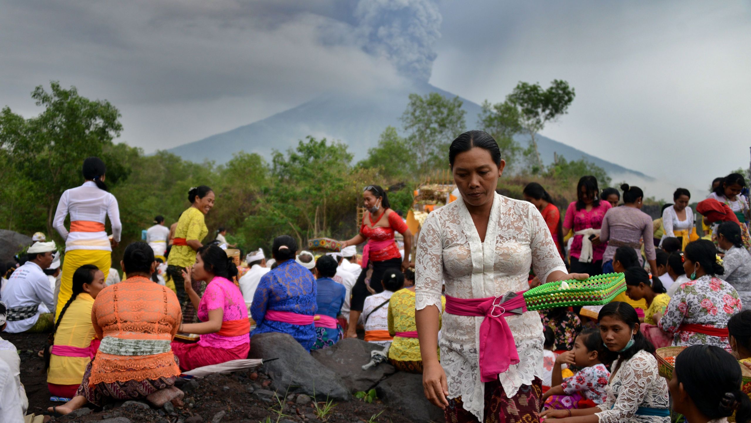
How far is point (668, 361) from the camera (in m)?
3.059
